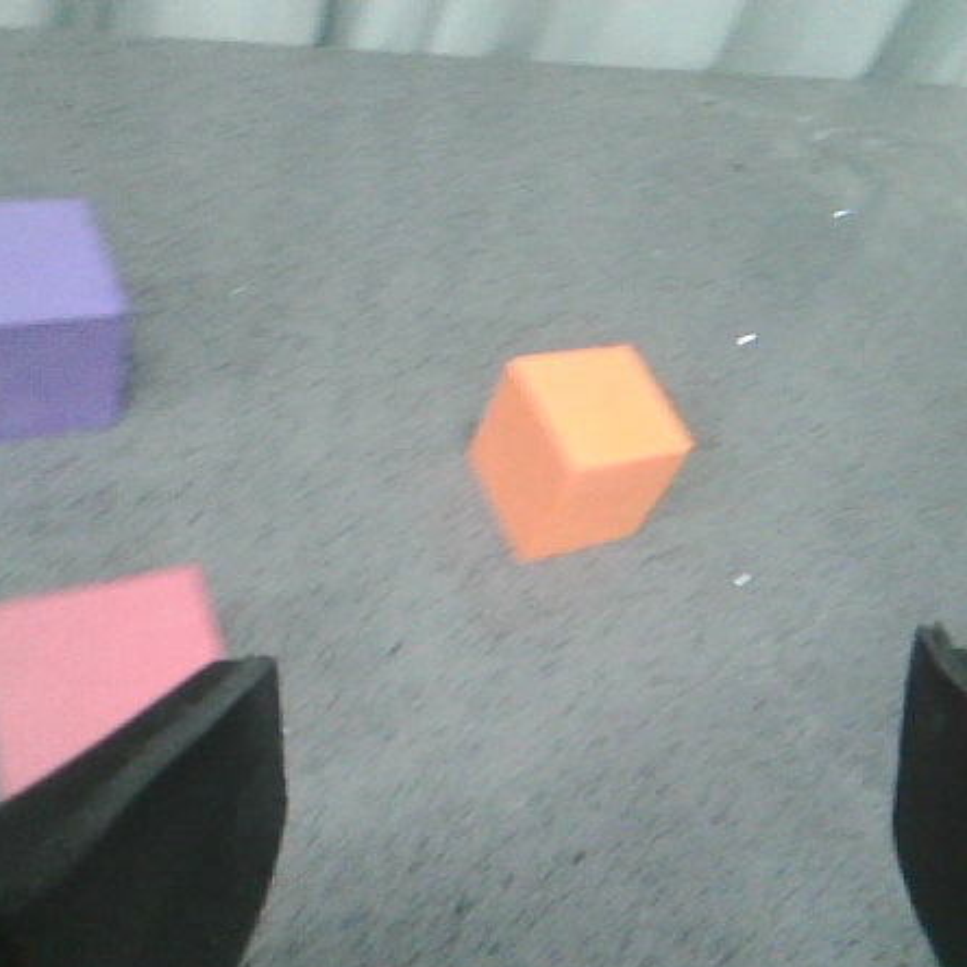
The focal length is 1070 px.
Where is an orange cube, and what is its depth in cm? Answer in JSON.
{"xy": [578, 447], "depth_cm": 41.0}
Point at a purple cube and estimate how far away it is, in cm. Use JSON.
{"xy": [16, 295], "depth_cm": 36.3}
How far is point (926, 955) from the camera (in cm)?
39.1
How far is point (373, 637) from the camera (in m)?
0.40
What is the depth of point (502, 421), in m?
0.44
